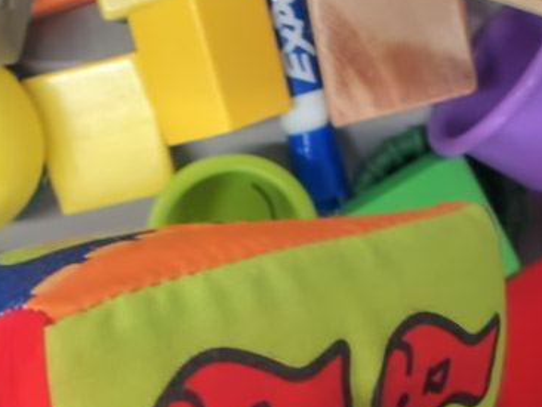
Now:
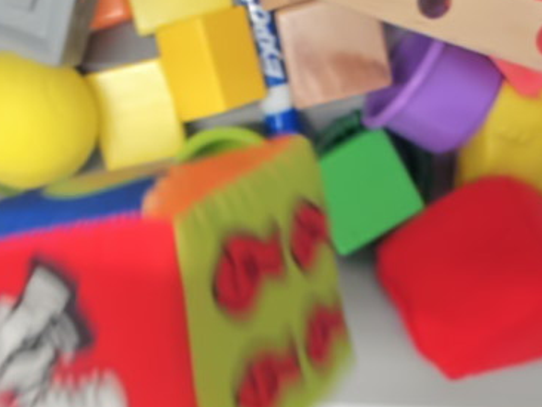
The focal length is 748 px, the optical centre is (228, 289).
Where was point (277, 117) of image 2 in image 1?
[306, 138]
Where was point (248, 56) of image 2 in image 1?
[264, 51]
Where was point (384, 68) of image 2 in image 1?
[466, 68]
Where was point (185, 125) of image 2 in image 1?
[173, 150]
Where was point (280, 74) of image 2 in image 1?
[311, 77]
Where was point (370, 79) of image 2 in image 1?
[445, 83]
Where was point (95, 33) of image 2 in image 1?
[40, 16]
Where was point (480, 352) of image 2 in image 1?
out of view
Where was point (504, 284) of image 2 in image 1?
out of view
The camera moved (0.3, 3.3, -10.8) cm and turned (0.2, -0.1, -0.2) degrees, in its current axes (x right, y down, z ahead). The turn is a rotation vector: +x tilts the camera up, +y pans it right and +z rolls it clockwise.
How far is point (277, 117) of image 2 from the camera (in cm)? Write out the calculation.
Match in image 1: (306, 138)
Lens distortion: small
With the camera's turn undone = (306, 138) rotated by (-0.2, 0.1, 0.2) degrees = (308, 141)
Shift in x = 308 - 277 = 31 px
Pixels from centre = 308 - 228 = 80 px
Depth = (focal length * move right - pixels from centre * move ahead) / shift = (748 * 0.3 - 80 * (-10.8)) / 31 = (224.4 - (-864)) / 31 = 1088.4 / 31 = 35.1 cm
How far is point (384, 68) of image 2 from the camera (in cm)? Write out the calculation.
Match in image 1: (466, 68)
Lens distortion: small
With the camera's turn undone = (466, 68) rotated by (-0.2, 0.1, 0.2) degrees = (468, 72)
Shift in x = 468 - 384 = 84 px
Pixels from centre = 468 - 228 = 240 px
Depth = (focal length * move right - pixels from centre * move ahead) / shift = (748 * 0.3 - 240 * (-10.8)) / 84 = (224.4 - (-2592)) / 84 = 2816.4 / 84 = 33.5 cm
